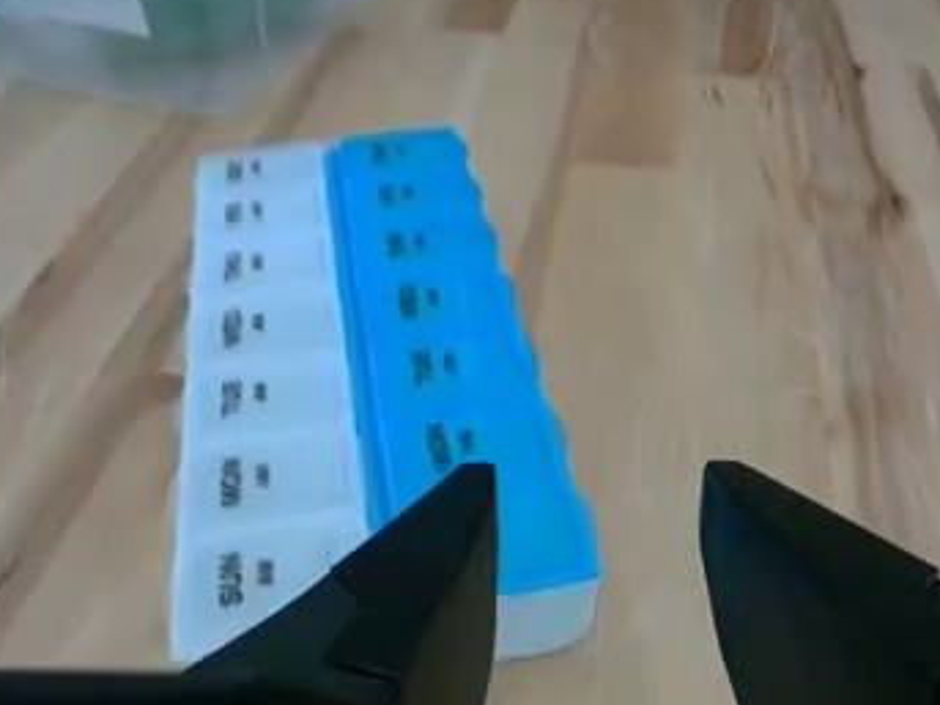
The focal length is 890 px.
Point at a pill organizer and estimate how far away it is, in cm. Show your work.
Pixel: (352, 399)
Edge pixels: (182, 396), (544, 393)
Size in the image = √((544 - 182)² + (396 - 393)²) = 362 px
Physical size ≈ 9.3 cm
Distance from the camera = focal length · physical size / size in the image = 890 · 9.3 / 362 = 22.9 cm
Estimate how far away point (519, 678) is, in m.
0.206
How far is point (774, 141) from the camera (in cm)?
37.2
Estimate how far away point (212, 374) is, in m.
0.232
